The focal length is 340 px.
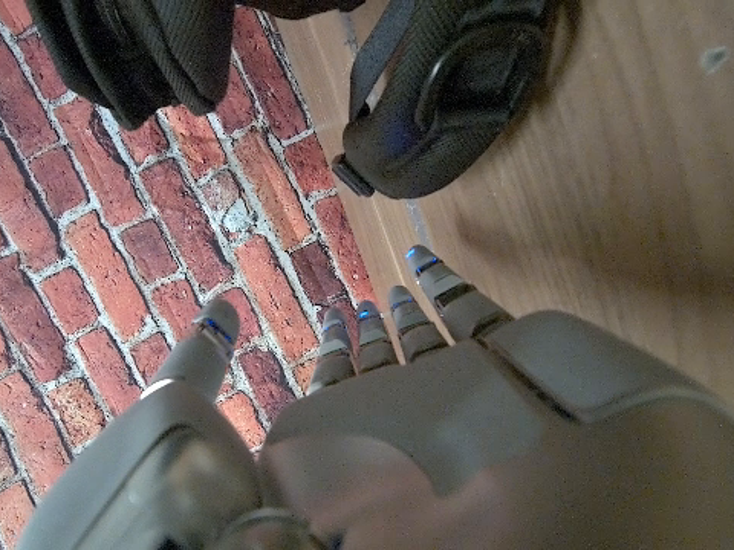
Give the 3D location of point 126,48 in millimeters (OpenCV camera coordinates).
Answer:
(-104, -90, 138)

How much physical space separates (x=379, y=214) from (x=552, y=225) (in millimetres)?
223

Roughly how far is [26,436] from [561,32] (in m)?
0.718

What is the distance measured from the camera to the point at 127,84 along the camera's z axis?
0.497 feet

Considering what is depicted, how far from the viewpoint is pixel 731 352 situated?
0.104 meters

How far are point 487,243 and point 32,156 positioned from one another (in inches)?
24.61

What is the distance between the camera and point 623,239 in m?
0.120

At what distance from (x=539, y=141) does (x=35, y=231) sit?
0.632m

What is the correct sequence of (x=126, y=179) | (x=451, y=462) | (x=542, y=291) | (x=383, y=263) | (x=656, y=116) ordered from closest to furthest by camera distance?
(x=451, y=462), (x=656, y=116), (x=542, y=291), (x=383, y=263), (x=126, y=179)

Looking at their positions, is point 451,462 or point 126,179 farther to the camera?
point 126,179

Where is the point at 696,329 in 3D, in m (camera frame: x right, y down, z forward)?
(0.093, 0.015, 0.110)

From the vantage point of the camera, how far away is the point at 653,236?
4.37 inches

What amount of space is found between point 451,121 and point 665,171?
0.188 ft

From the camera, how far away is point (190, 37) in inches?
3.99

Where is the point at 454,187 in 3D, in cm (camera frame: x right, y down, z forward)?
(4.9, -4.6, 20.3)

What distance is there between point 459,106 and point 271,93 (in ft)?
1.589

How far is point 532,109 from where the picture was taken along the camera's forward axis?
13.3 cm

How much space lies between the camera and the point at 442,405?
62mm

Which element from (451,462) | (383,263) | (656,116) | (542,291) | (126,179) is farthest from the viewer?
(126,179)

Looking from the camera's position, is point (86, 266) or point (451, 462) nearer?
point (451, 462)

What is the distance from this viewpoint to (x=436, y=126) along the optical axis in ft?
0.366

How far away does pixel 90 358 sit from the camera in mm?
465
